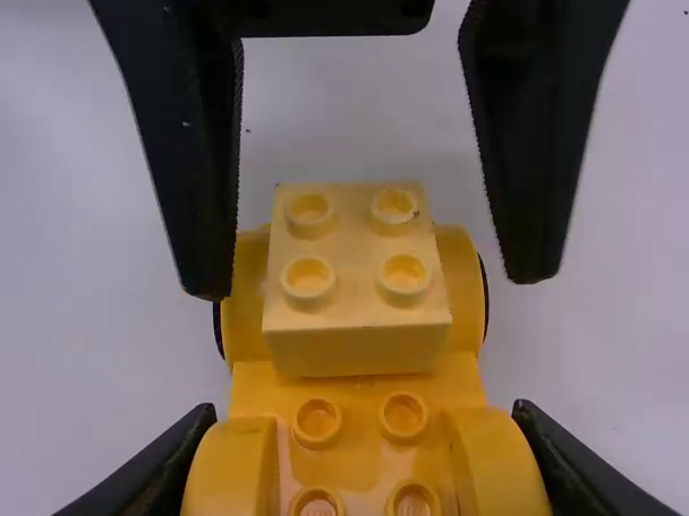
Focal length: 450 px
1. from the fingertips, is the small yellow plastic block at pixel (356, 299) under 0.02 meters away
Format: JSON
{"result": false}
